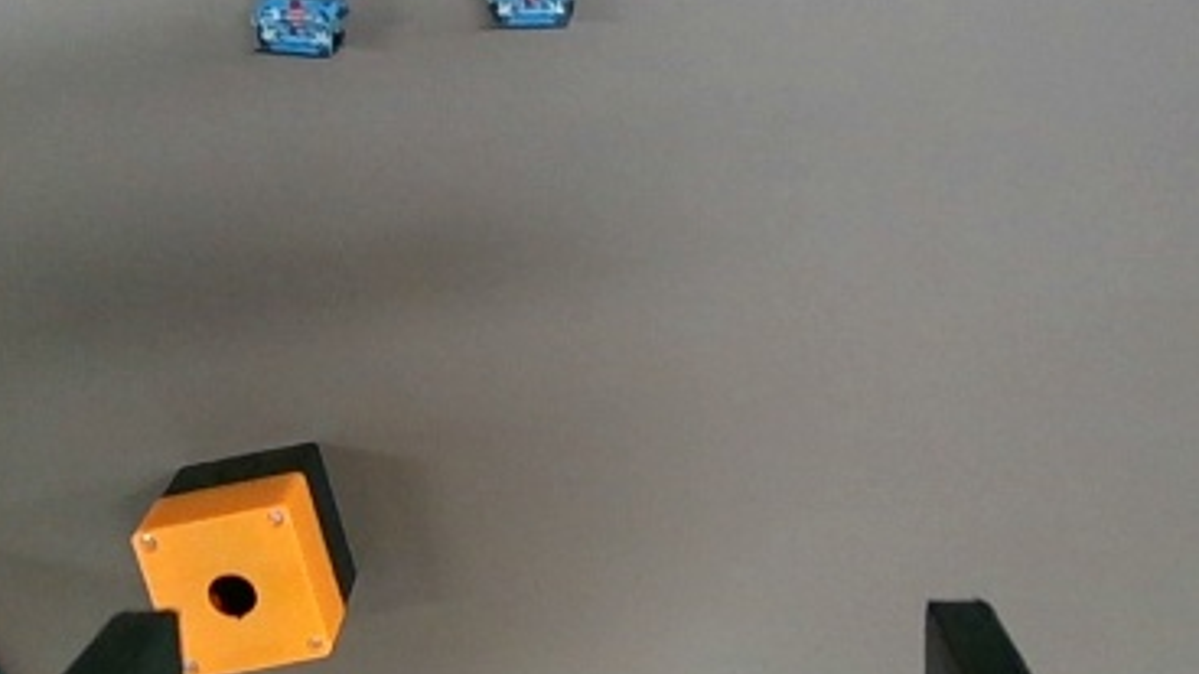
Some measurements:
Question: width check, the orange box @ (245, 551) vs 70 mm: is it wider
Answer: Yes

